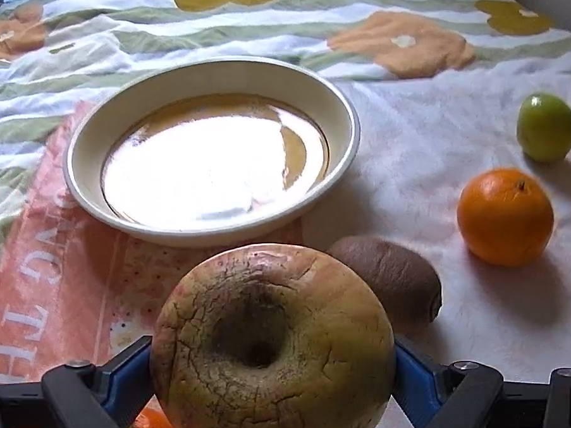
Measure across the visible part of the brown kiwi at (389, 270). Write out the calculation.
Real size ≈ 5.8 cm
Edge pixels: (360, 235), (432, 321)
Size in pixels = √((432 - 360)² + (321 - 235)²) = 112 px
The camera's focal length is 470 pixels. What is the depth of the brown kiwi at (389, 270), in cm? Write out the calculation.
Depth = focal length × real size / size in pixels = 470 × 5.8 / 112 = 24.3 cm
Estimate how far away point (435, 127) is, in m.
0.354
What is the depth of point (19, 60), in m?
0.914
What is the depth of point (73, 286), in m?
0.266
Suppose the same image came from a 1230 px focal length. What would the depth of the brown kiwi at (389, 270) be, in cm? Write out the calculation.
Depth = focal length × real size / size in pixels = 1230 × 5.8 / 112 = 63.7 cm
